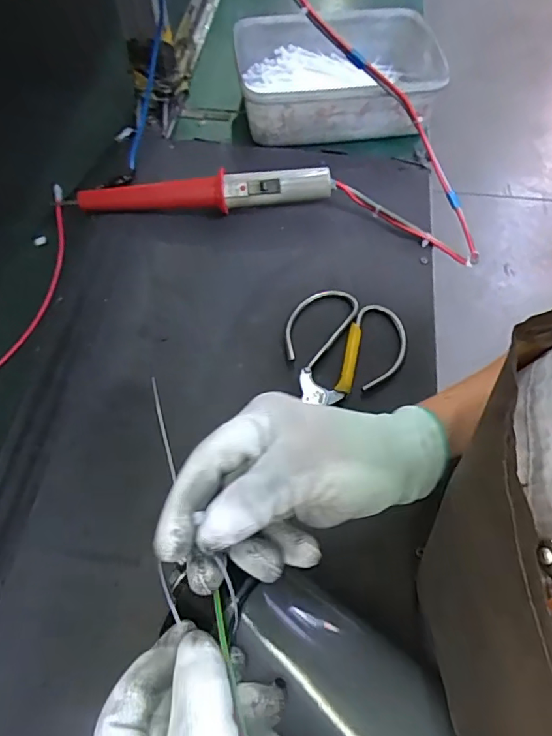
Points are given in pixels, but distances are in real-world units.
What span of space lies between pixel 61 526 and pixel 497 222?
1.481 meters

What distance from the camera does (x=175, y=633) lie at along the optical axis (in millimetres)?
251

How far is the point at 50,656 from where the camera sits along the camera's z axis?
1.068 feet

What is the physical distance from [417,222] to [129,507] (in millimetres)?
450

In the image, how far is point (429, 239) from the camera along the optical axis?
49.2 centimetres

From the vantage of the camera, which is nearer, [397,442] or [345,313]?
[397,442]

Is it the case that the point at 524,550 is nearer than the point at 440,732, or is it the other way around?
the point at 524,550

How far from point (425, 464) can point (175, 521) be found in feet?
0.456

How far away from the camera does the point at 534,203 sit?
154.4 centimetres

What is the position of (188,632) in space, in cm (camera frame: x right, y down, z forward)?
(-4.3, 13.1, 25.0)

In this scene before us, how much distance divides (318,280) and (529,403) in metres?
0.287

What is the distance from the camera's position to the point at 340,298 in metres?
0.464

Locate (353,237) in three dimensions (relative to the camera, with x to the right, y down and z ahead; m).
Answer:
(0.077, -0.128, 0.500)

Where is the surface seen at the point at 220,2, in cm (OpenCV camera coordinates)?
(-8.3, -54.1, 75.0)

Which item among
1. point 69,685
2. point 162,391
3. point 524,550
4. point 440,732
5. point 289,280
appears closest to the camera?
point 524,550

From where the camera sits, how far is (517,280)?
1.396 meters

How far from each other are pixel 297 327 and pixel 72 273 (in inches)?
8.77

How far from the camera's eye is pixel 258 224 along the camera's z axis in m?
0.512

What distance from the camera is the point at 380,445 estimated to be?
26.9 centimetres

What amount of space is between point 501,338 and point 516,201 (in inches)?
18.04

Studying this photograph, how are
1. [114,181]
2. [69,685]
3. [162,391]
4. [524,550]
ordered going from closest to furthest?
[524,550], [69,685], [162,391], [114,181]

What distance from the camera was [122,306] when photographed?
46.7 cm

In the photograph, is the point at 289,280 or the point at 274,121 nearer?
the point at 289,280
